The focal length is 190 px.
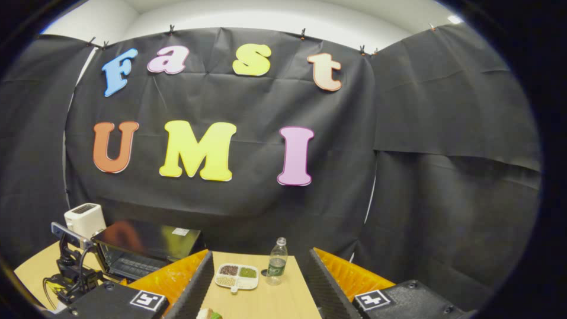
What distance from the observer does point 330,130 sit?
874 millimetres

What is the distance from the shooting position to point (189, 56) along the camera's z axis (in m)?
0.770

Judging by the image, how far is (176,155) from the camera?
757 millimetres

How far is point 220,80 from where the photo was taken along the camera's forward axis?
808 mm

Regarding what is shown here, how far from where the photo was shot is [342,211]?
88.1 centimetres

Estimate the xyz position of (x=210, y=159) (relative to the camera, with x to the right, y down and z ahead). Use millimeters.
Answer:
(-319, -3, 792)

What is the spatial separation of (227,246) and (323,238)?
47.4 cm

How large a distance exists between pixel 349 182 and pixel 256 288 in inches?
26.64

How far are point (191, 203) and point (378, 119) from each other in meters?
1.049

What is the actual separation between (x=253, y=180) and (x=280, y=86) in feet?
1.721

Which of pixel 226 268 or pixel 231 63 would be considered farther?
pixel 231 63

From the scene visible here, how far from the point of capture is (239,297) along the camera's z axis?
447mm

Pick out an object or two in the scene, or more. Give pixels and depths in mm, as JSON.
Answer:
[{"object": "dish", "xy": [236, 277], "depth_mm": 550}, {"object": "bottle", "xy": [277, 261], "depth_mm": 550}]

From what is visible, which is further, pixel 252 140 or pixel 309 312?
pixel 252 140

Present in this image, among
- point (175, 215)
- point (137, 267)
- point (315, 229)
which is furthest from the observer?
point (315, 229)

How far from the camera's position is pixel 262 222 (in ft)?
2.658

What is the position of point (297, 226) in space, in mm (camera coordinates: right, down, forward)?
(74, 353, 842)

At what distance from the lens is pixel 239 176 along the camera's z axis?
0.805 meters
